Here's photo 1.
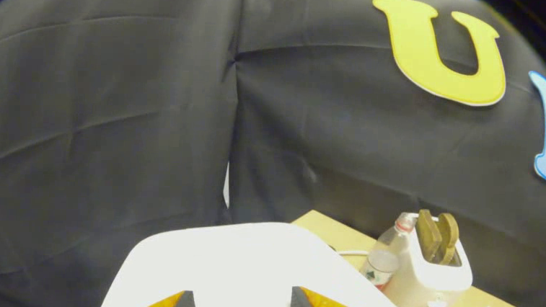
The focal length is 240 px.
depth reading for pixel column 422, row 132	15.0in
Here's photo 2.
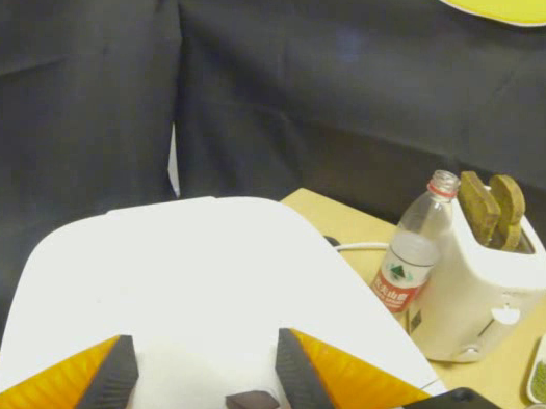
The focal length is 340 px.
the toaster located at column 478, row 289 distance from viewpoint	12.8in
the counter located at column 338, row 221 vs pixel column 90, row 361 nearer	Pixel column 90, row 361
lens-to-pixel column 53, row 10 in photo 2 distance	13.2in
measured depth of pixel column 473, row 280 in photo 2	12.8in
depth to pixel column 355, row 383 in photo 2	4.0in
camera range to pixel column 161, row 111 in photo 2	23.8in
